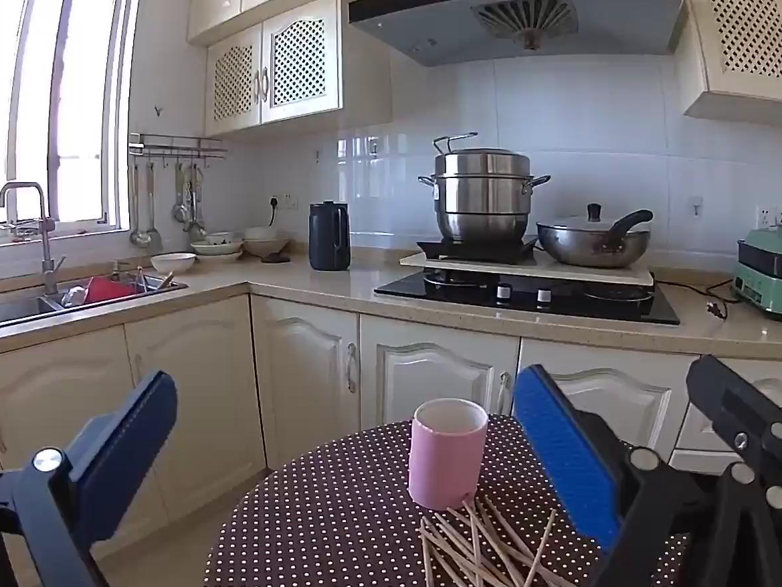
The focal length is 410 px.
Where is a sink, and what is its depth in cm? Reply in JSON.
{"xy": [7, 310], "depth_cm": 98.5}
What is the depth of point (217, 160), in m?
1.79
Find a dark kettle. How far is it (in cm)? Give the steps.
Location: (329, 236)
Edge pixels: (308, 236), (349, 236)
Size in pixels = 349 - 308 = 41 px
Actual size: about 14.0 cm
Distance = focal length * actual size / size in pixels = 410 * 14.0 / 41 = 140.0 cm
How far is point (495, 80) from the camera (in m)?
1.29
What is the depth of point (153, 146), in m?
1.52
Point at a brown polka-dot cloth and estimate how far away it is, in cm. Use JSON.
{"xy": [328, 564], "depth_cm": 31.8}
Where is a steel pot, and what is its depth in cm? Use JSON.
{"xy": [481, 196], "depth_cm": 101.5}
